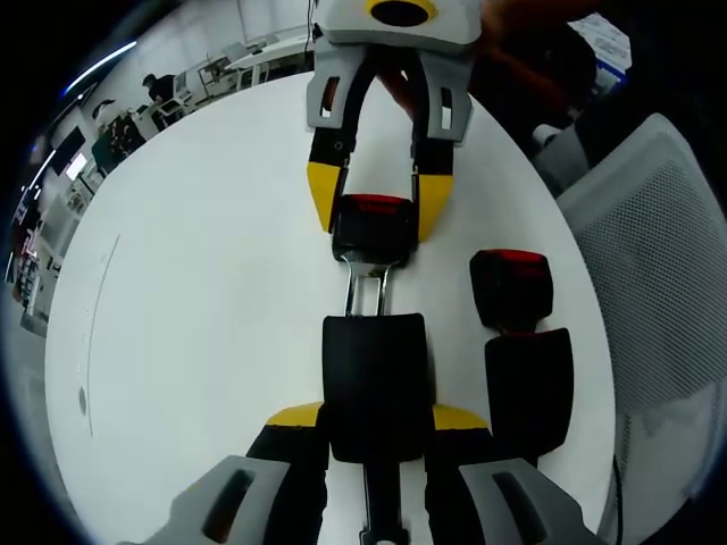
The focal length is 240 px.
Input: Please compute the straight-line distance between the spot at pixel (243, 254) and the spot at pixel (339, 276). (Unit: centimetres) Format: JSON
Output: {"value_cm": 8.2}
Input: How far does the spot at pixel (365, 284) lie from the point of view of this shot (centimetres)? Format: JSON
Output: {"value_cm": 15.5}
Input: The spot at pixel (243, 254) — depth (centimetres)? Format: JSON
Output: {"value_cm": 16.8}
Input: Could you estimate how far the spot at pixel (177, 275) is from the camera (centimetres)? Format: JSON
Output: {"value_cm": 16.5}
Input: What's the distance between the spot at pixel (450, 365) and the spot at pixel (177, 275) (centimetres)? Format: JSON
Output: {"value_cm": 23.2}
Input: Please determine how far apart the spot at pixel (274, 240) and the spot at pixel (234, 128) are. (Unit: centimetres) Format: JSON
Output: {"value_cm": 26.8}
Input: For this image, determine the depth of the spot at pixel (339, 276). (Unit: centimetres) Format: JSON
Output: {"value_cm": 15.8}
